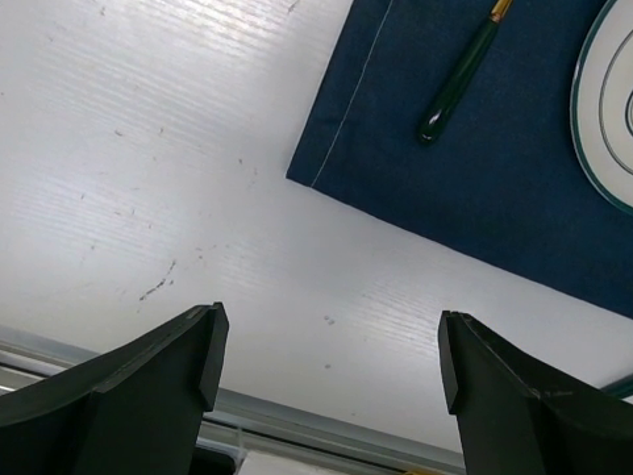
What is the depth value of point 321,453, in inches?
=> 16.8 in.
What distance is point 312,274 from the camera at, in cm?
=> 37.0 cm.
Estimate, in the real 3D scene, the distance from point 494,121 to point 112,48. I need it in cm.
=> 24.0 cm.
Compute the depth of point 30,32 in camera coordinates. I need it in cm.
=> 31.2 cm.
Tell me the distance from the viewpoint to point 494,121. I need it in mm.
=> 337 mm.
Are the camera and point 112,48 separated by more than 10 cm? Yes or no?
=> Yes.
